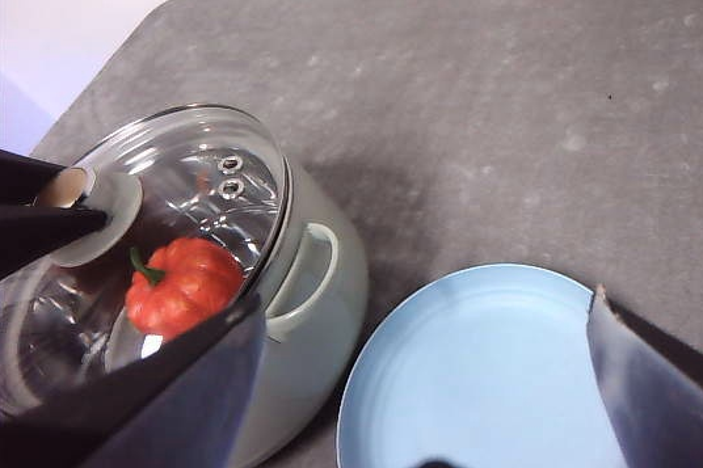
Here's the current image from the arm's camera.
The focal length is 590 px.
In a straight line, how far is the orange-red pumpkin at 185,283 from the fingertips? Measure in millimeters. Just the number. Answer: 321
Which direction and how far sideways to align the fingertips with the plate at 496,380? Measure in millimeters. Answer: right: 46
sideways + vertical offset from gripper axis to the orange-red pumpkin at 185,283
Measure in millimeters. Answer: left: 165, then down: 131
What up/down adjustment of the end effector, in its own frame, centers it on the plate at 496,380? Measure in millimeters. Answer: down: 184
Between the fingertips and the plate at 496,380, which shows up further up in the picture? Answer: the fingertips
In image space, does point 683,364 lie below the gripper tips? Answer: yes
